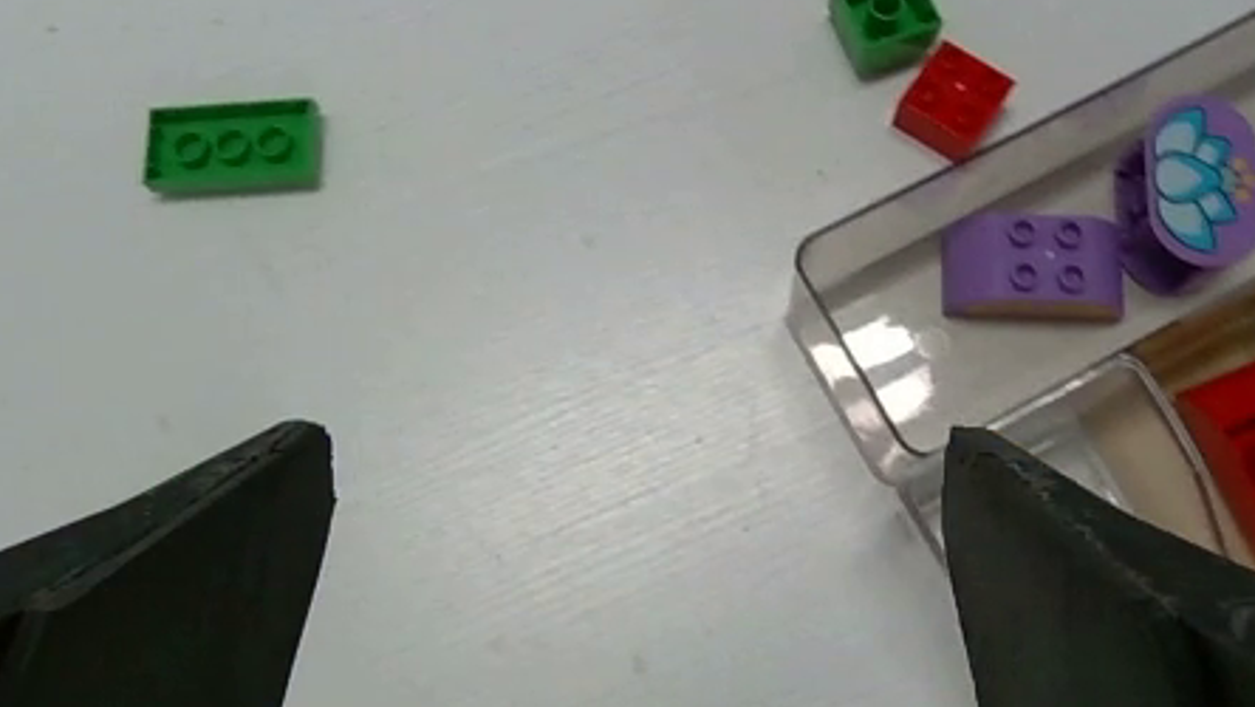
Input: Should a planner that only sees the left half of the picture be able to grasp the small green brick at (883,15)?
Output: no
Input: Which is horizontally closer to the left edge of the image, the long green brick at (230,145) or the small red brick at (948,100)?
Output: the long green brick
Input: In a Ken Burns effect going from the long green brick at (230,145) to the small red brick at (948,100), does the view drift right or left?
Output: right
